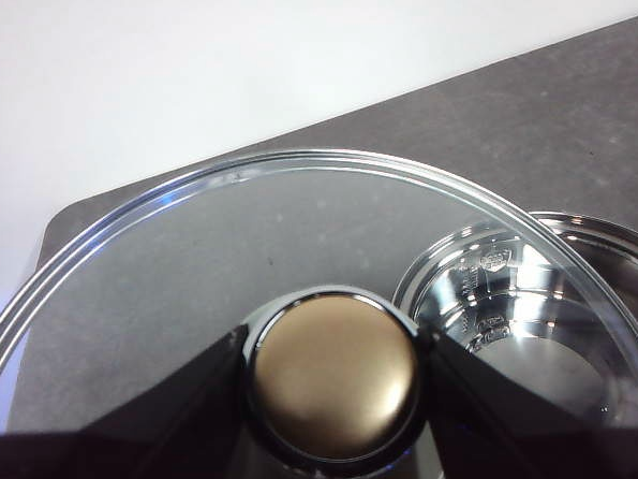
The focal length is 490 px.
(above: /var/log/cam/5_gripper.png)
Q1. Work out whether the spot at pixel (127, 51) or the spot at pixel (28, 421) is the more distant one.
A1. the spot at pixel (127, 51)

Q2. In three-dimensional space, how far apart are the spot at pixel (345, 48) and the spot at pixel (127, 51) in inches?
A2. about 12.8 inches

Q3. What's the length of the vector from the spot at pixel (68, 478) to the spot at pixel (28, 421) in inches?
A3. about 24.6 inches

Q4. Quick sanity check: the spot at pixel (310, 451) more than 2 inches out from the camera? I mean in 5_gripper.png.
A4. yes

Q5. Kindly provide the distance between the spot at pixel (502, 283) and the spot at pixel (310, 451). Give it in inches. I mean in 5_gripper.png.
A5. about 12.8 inches

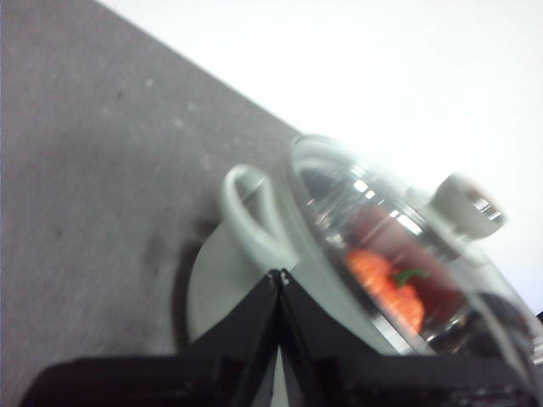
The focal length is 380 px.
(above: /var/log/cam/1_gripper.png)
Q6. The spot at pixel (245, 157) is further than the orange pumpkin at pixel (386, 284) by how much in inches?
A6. about 10.7 inches

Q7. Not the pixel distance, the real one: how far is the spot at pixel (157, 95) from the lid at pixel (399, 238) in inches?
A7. about 15.3 inches

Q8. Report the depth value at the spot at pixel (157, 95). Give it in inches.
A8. about 21.3 inches

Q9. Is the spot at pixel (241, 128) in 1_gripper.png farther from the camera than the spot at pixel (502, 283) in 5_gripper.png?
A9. yes

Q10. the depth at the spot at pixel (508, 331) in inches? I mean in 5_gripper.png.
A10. about 16.0 inches

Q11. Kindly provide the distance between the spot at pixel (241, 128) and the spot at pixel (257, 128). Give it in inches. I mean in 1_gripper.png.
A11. about 2.3 inches

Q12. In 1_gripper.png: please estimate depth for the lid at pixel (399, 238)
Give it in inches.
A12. about 13.2 inches

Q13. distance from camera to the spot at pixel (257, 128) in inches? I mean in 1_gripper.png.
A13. about 27.5 inches

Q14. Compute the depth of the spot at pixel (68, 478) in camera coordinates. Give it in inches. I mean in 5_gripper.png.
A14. about 2.3 inches

